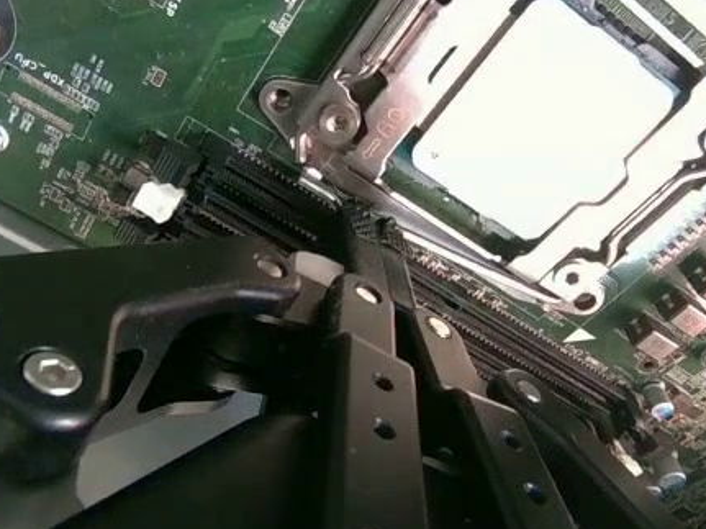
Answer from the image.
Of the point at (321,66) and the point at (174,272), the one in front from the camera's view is the point at (174,272).
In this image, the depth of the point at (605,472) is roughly 0.10 m.
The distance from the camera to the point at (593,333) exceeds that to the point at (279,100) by 0.03 m.
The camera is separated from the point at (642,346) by 0.17 m.
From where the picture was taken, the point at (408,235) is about 0.16 m away.
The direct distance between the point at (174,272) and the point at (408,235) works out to 0.08 m.
